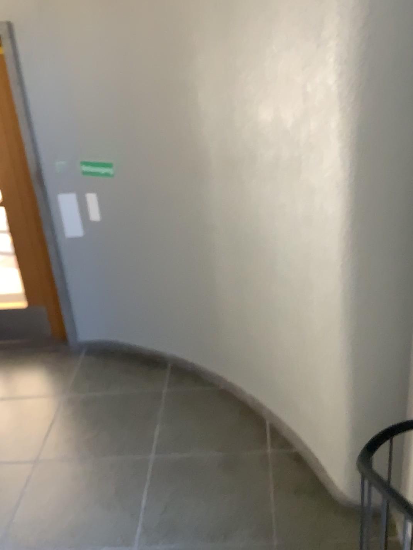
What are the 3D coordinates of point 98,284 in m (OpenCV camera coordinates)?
(-0.85, 0.07, 4.87)

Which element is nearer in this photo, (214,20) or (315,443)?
(214,20)

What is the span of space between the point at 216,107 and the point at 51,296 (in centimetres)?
225

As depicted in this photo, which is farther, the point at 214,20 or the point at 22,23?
the point at 22,23

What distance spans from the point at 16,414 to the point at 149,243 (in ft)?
4.91

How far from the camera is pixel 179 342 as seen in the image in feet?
15.3

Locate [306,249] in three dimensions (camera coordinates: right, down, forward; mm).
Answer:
(511, -129, 3150)

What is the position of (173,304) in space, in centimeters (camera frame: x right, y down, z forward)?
(-24, 22, 451)

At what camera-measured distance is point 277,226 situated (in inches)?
133

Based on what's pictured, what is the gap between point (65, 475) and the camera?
147 inches

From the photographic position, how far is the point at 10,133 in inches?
179

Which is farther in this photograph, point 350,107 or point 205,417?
point 205,417

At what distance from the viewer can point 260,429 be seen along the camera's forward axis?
155 inches

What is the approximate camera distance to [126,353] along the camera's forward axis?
4924 millimetres

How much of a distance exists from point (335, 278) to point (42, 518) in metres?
2.08

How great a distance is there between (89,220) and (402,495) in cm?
287

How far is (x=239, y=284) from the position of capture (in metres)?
3.89

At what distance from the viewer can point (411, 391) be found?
2909 mm

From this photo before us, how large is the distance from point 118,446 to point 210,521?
34.6 inches

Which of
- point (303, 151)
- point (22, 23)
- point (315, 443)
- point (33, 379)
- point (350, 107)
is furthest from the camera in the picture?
point (33, 379)

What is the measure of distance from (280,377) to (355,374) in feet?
2.89

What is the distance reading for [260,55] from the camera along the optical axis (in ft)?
10.0

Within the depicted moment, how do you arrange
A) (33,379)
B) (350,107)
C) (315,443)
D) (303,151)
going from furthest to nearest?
(33,379) → (315,443) → (303,151) → (350,107)
